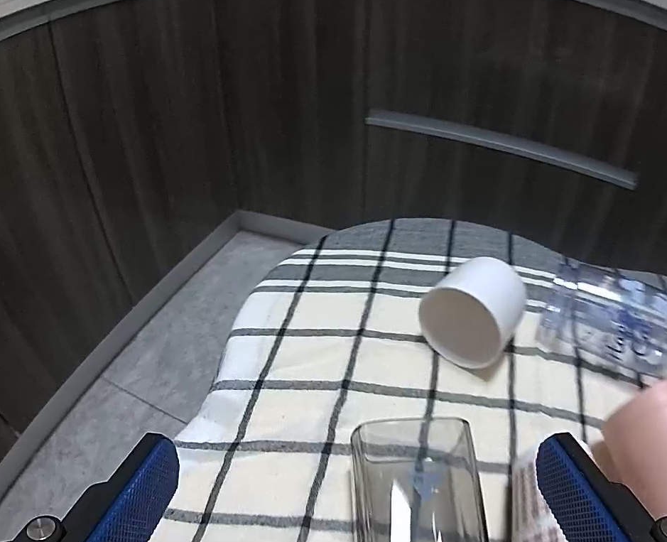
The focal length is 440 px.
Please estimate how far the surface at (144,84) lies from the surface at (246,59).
0.268 metres.
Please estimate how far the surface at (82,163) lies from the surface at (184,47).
0.356 metres.
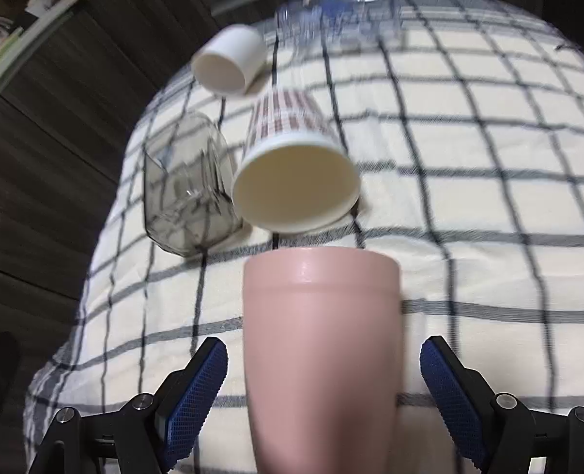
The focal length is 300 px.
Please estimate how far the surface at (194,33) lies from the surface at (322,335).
1.068 metres.
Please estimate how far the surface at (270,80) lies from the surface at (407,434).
0.335 metres.
